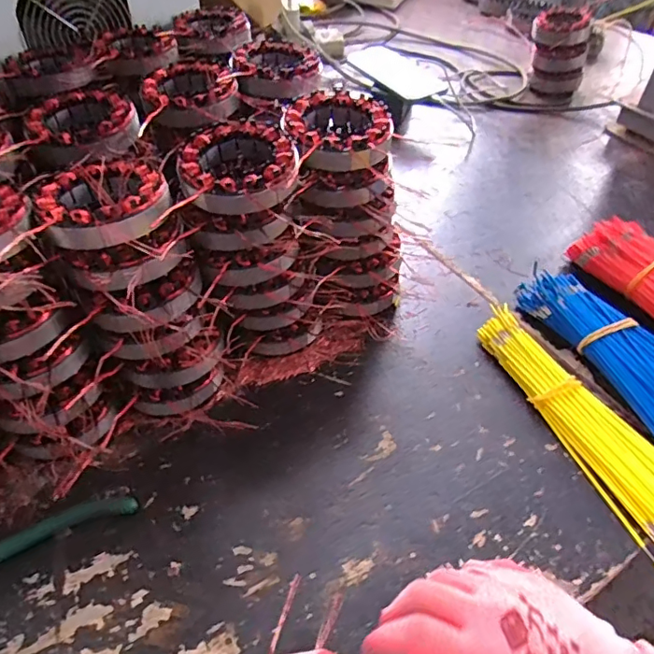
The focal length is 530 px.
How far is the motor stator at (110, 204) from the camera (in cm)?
36.8
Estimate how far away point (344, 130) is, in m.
0.417
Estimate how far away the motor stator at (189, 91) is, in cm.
48.4
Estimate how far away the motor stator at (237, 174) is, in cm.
39.2
